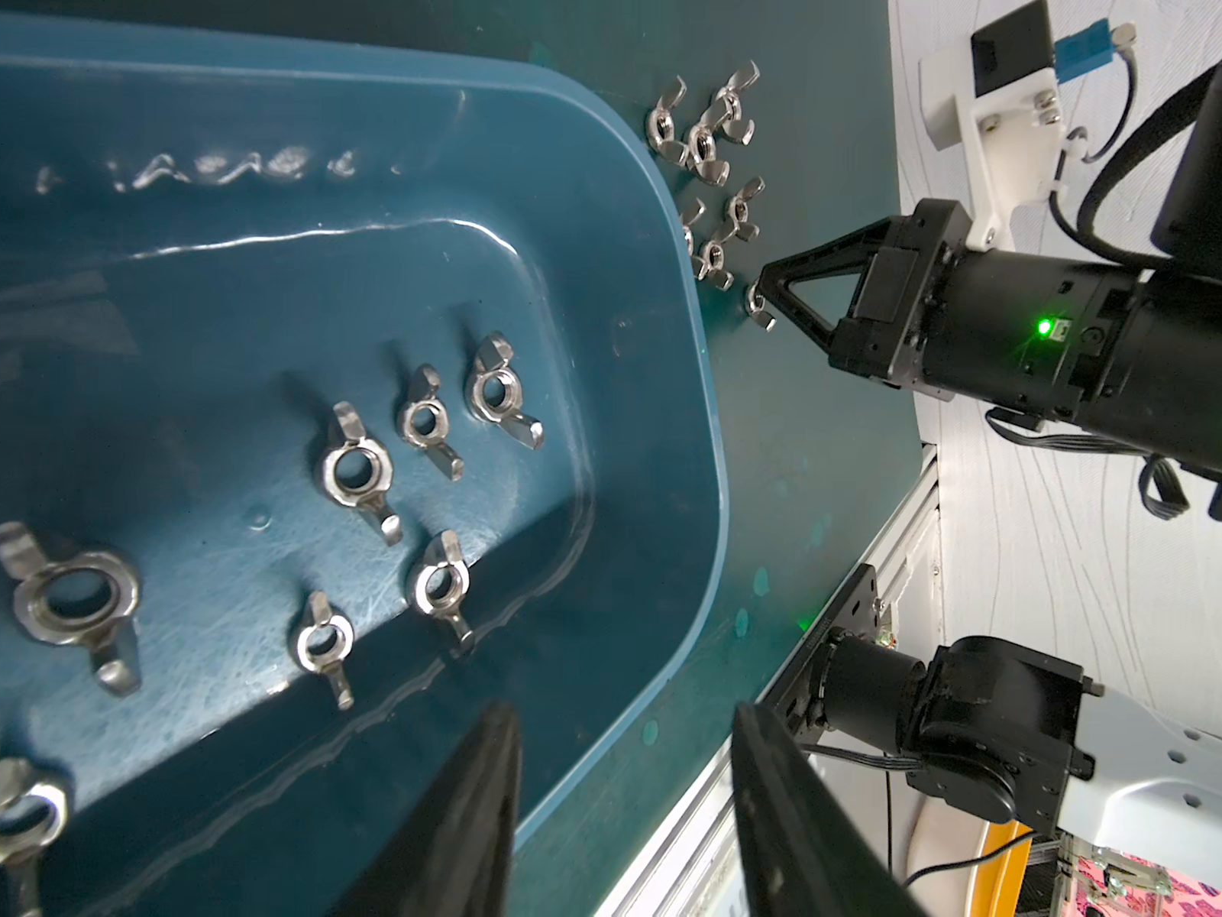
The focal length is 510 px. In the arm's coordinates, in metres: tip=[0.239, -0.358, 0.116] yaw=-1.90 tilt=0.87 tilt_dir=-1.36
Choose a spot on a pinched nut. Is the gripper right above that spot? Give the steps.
Pinched nut: pixel (761, 311)
Where the gripper would land: (414, 602)
Gap right in the picture ≈ 0.204 m
Gap up in the picture ≈ 0.110 m
Picture right, in the arm's axes = (cos(yaw), sin(yaw)) = (cos(-1.90), sin(-1.90)) = (-0.323, -0.946)
Picture up, in the arm's axes = (-sin(yaw), cos(yaw)) = (0.946, -0.323)
Move = gap right × picture right + gap up × picture up = 0.204 × (-0.323, -0.946) + 0.110 × (0.946, -0.323) = (0.038, -0.229) m
Target = tip + move = (0.239, -0.358) + (0.038, -0.229) = (0.277, -0.587) m
Length of the move = √(0.038² + (-0.229)²) = 0.232 m
Lined up (within 0.02 m)? 0.232 ≥ 0.02, so no
